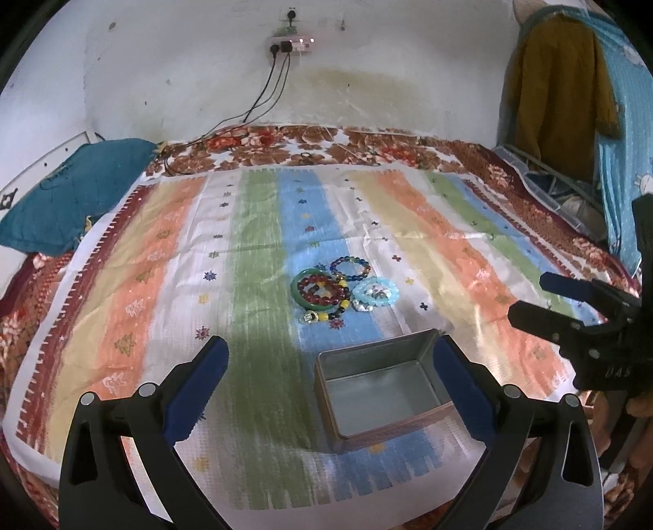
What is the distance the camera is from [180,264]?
0.392 metres

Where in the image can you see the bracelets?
(339, 288)

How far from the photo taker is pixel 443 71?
812mm

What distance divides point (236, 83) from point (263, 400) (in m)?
1.048

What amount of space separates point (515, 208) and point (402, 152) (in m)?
0.522

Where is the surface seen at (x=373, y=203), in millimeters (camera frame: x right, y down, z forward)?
(106, -165, 609)

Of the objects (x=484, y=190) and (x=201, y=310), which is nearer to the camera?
(x=201, y=310)

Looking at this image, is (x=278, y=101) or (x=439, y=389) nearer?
(x=439, y=389)

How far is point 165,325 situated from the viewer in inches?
11.67

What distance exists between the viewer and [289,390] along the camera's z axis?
0.259 m

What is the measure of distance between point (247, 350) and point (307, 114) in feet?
3.149

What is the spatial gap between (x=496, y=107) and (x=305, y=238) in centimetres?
135.2

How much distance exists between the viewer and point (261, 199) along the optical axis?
58.1cm

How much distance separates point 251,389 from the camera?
25.0cm

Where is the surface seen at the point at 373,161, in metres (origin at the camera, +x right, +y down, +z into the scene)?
(0.154, -0.393, 0.848)

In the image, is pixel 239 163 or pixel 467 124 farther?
pixel 467 124

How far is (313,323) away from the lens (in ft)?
1.115

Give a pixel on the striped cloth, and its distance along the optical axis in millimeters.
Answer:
(253, 285), 381 millimeters

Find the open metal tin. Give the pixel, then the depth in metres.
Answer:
[382, 391], 0.267 metres

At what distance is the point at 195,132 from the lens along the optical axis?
823 millimetres
